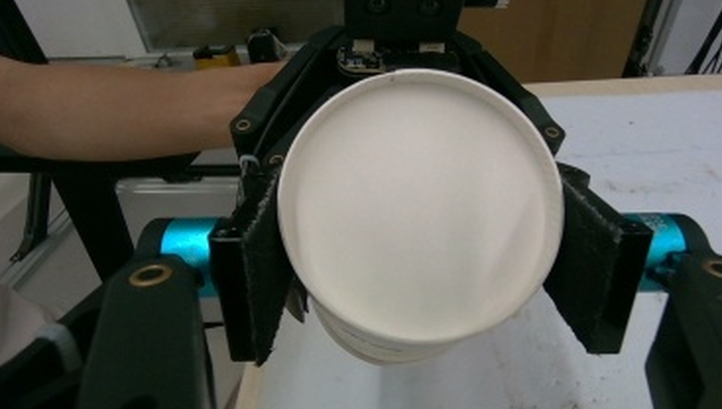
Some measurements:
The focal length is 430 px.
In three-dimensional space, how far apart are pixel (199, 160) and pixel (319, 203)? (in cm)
Around 167.3 centimetres.
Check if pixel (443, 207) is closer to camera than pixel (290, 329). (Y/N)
Y.
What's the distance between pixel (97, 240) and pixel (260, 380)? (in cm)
Roughly 36.7 centimetres.
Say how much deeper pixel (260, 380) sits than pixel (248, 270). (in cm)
Around 17.4 centimetres deeper.
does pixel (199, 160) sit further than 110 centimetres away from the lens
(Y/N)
Y.
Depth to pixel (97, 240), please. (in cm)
Looks like 51.2 centimetres.
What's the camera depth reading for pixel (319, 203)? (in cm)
Maybe 9.2 centimetres.
